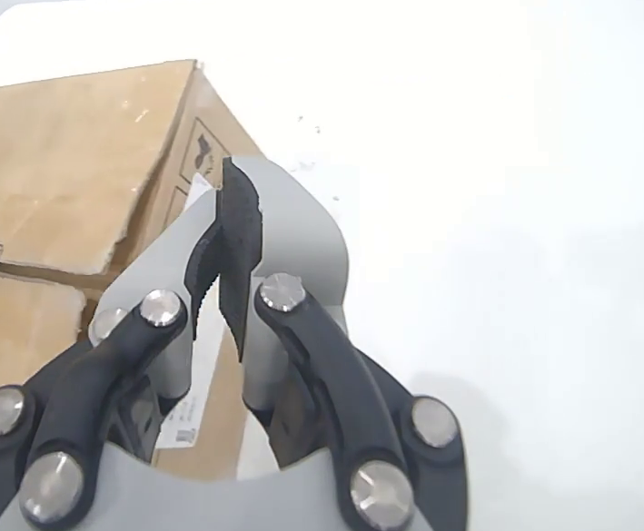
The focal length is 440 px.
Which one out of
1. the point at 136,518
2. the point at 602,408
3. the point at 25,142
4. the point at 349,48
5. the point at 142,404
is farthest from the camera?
the point at 349,48

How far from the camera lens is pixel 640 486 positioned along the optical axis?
10.05 inches

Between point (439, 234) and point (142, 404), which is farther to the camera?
point (439, 234)

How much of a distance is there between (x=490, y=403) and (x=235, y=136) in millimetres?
209

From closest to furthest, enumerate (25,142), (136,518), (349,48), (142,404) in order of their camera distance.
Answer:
(136,518) → (142,404) → (25,142) → (349,48)

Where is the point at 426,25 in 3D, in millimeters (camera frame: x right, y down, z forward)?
(86, -195, 353)

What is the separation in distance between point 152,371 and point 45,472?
27 mm

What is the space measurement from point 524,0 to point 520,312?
0.777ft

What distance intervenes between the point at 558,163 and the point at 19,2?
236.8 centimetres

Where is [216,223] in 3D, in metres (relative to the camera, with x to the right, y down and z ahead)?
(-0.028, -0.010, 0.111)

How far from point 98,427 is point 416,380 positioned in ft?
0.817

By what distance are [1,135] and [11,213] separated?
71 mm

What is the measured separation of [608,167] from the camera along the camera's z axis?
295mm

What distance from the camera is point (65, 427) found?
6.2 centimetres

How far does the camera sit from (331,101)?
1.176ft

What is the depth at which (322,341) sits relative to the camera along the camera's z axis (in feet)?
0.273

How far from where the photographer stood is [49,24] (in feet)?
1.718

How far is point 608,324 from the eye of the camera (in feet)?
0.905

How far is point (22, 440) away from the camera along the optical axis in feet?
0.207

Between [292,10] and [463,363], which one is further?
[292,10]

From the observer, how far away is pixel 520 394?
0.279m

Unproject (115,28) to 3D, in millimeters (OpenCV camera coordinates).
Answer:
(-258, -296, 476)

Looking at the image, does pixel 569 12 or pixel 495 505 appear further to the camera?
pixel 569 12
